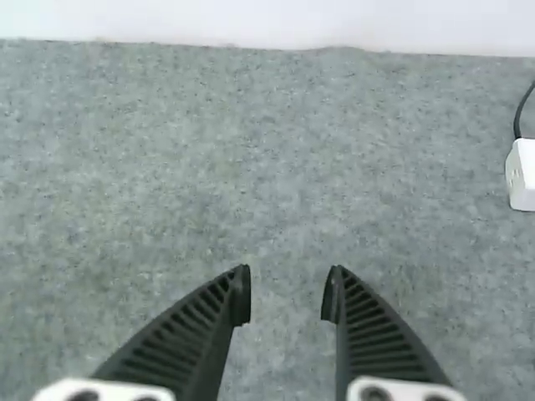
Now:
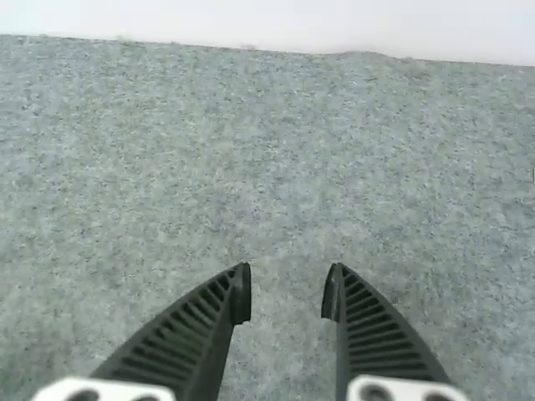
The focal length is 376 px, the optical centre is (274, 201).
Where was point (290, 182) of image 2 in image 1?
[271, 181]
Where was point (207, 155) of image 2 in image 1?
[190, 157]
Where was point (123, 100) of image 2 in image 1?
[104, 104]
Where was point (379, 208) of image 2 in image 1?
[357, 204]
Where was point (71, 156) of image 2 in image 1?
[55, 162]
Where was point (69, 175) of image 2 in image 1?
[54, 181]
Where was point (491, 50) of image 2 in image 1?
[467, 42]
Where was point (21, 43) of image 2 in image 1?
[0, 47]
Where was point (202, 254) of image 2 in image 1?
[187, 255]
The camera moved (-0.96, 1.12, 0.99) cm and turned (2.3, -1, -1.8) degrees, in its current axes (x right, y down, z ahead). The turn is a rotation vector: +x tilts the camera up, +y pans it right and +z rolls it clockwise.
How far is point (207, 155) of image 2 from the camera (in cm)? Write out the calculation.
Same point in image 1: (190, 157)
Lens distortion: small
Corrected for the turn = (190, 157) rotated by (-2.3, 1, 1.8) degrees = (198, 170)
Parallax in y = 170 - 155 = 15 px
Pixels from centre = 170 - 201 = -31 px
Depth = (focal length * move down - pixels from centre * move ahead) / parallax = (376 * 1.12 - (-31) * 0.99) / 15 = (421.12 - (-30.69)) / 15 = 451.81 / 15 = 30.1 cm
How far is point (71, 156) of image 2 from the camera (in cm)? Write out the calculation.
Same point in image 1: (55, 162)
Lens distortion: small
Corrected for the turn = (55, 162) rotated by (-2.3, 1, 1.8) degrees = (66, 171)
Parallax in y = 171 - 156 = 15 px
Pixels from centre = 171 - 201 = -30 px
Depth = (focal length * move down - pixels from centre * move ahead) / parallax = (376 * 1.12 - (-30) * 0.99) / 15 = (421.12 - (-29.7)) / 15 = 450.82 / 15 = 30.1 cm
